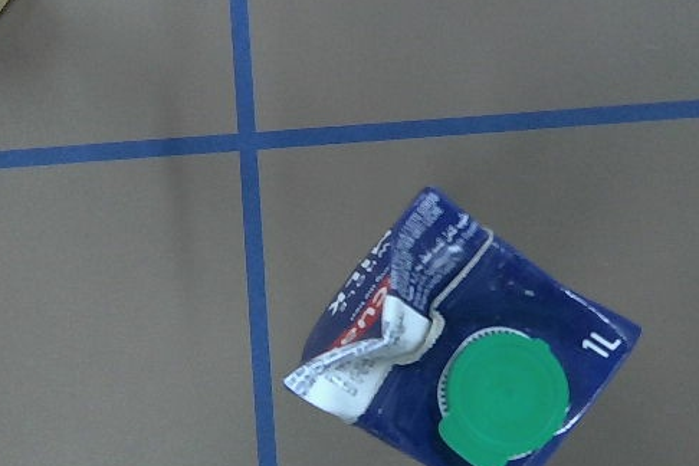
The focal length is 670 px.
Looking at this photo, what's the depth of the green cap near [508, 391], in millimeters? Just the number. 169
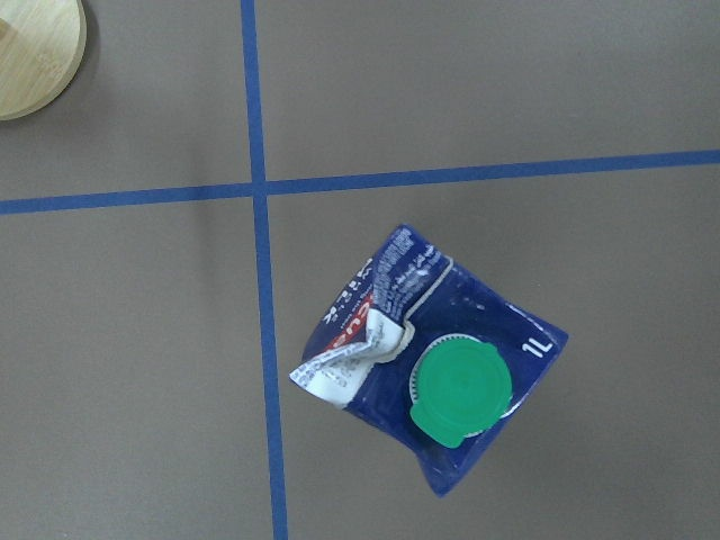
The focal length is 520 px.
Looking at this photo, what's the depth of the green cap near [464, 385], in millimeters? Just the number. 170
